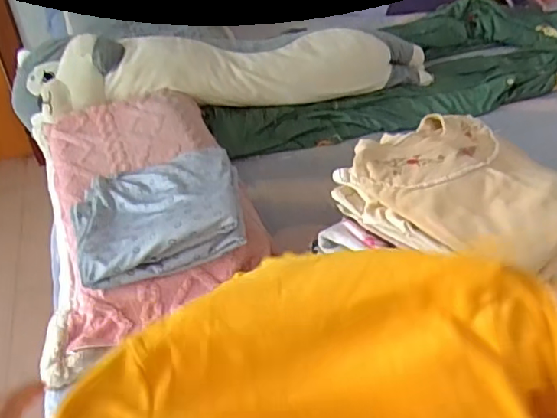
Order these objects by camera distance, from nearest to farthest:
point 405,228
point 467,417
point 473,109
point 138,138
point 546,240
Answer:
point 467,417, point 546,240, point 405,228, point 138,138, point 473,109

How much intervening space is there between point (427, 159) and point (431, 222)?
0.307 ft

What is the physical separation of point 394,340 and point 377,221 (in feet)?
0.882

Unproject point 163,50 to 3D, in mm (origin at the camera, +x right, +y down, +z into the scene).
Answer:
(-252, -345, 1178)

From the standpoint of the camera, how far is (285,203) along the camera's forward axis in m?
1.027

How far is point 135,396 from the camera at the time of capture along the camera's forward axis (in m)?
0.504

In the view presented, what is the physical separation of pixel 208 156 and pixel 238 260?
0.210 m

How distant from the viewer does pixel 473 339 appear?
498 mm

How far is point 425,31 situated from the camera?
5.172ft

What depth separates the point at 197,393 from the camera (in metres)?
0.505

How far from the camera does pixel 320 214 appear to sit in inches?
39.52

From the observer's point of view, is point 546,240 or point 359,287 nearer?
point 359,287

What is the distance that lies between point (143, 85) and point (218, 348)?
2.629ft

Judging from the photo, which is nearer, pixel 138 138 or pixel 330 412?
pixel 330 412

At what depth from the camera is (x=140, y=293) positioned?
795 mm

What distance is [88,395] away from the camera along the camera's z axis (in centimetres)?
50.5

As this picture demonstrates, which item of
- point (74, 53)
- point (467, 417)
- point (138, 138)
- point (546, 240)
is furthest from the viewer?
point (74, 53)

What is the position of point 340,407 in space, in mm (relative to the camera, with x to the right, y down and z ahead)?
(57, 181, 498)

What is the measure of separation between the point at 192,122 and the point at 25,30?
1419mm

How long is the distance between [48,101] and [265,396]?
90.9 centimetres

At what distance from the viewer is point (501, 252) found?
66.8 centimetres

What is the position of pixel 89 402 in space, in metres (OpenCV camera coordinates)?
(-0.177, 0.181, 0.503)

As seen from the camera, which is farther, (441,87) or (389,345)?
(441,87)
